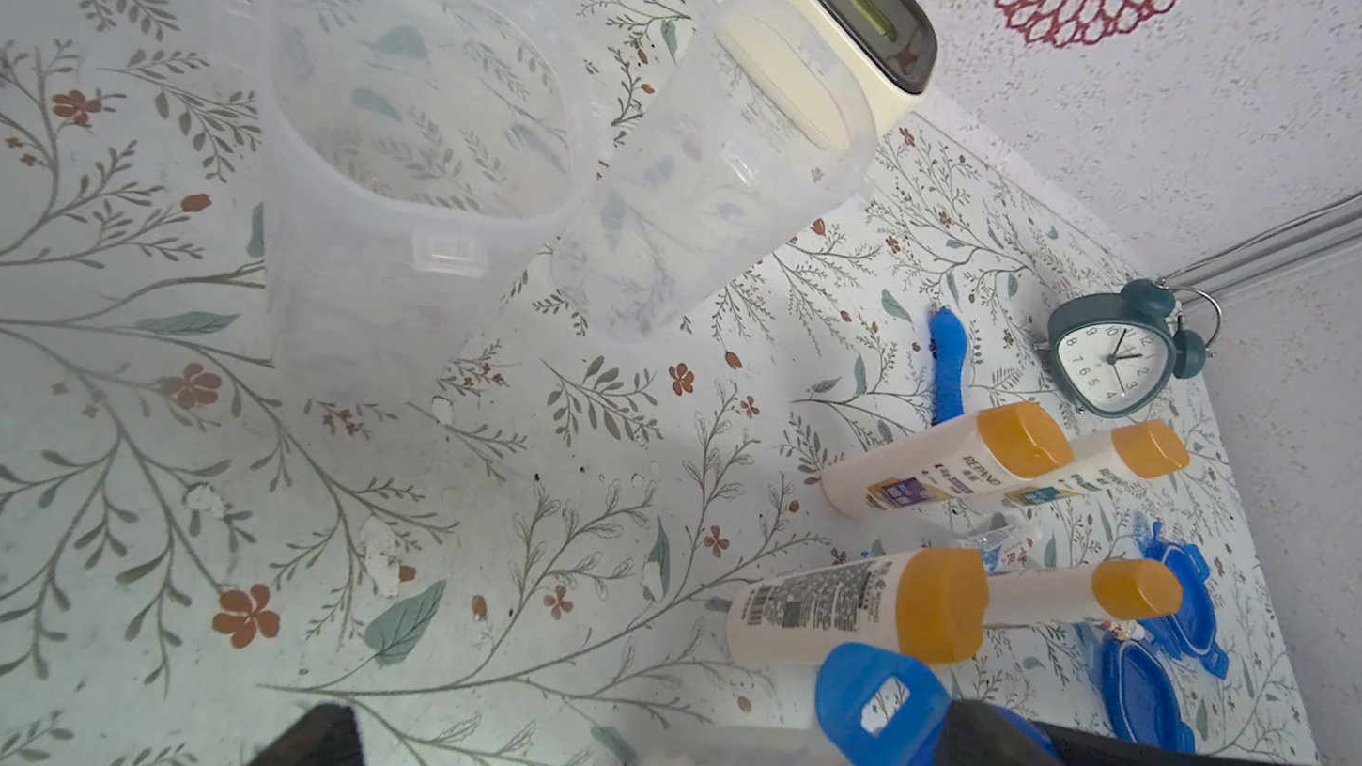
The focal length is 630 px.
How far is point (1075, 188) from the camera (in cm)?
68.4
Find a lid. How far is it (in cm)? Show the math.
Position in the image: (1026, 439)
Endpoints: (992, 451), (1058, 423)
Span in the image = √((1058 - 992)² + (451 - 423)²) = 72 px
Real span ≈ 3.3 cm
Distance = focal length × real span / span in the image = 630 × 3.3 / 72 = 28.9 cm
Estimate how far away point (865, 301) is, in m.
0.425
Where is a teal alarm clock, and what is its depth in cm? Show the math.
Position in the image: (1114, 352)
Endpoints: (1108, 293), (1163, 387)
Span in the image = √((1163 - 1108)² + (387 - 293)²) = 109 px
Real span ≈ 8.3 cm
Distance = focal length × real span / span in the image = 630 × 8.3 / 109 = 48.0 cm
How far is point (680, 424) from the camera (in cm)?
31.5
